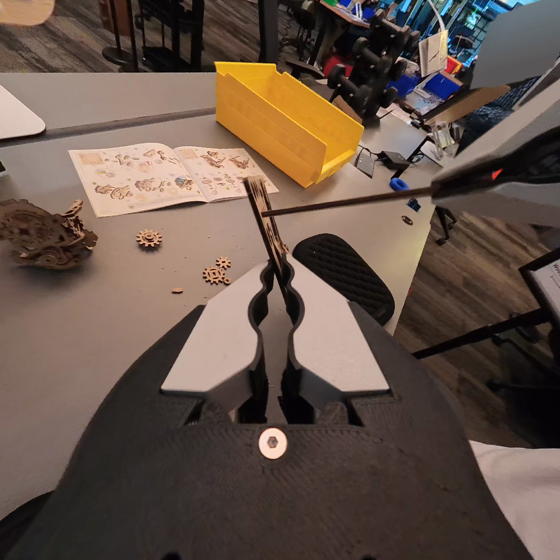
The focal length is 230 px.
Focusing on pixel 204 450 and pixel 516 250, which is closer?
pixel 204 450

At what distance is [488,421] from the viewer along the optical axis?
4.079 feet

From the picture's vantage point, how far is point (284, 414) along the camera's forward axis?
0.253 metres

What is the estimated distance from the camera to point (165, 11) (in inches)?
65.96

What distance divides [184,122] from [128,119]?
104mm

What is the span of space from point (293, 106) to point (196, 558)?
0.757 metres

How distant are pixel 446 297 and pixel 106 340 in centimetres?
202.3

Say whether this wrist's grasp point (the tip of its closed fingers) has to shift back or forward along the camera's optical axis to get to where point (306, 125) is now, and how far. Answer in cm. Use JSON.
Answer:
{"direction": "forward", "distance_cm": 46.4}

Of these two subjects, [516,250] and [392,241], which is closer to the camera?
[392,241]

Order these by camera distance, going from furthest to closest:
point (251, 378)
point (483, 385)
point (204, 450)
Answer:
point (483, 385) → point (251, 378) → point (204, 450)

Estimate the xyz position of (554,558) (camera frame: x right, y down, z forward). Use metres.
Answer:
(0.217, 0.221, 0.186)

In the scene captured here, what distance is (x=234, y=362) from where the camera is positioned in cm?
7.2

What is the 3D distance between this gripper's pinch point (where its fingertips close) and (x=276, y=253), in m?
0.017

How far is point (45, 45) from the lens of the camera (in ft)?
5.519

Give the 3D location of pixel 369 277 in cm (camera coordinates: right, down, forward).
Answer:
(15.2, -0.4, 39.7)

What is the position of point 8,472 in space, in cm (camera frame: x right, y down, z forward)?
(-19.5, 13.8, 16.9)

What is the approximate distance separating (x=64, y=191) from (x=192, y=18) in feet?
8.162

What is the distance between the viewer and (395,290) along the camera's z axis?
43.5 centimetres

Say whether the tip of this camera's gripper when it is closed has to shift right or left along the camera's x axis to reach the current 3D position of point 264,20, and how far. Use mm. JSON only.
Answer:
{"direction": "left", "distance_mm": 59}

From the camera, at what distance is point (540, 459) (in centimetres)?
24.8

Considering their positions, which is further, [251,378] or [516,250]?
[516,250]

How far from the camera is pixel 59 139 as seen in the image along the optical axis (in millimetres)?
350

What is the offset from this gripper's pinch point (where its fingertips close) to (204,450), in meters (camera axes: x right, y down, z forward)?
(-0.015, 0.050, -0.104)

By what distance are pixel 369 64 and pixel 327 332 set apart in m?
1.174

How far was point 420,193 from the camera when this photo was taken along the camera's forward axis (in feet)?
0.346

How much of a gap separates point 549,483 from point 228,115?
0.724m

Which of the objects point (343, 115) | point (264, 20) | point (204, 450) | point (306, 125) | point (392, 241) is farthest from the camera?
point (264, 20)
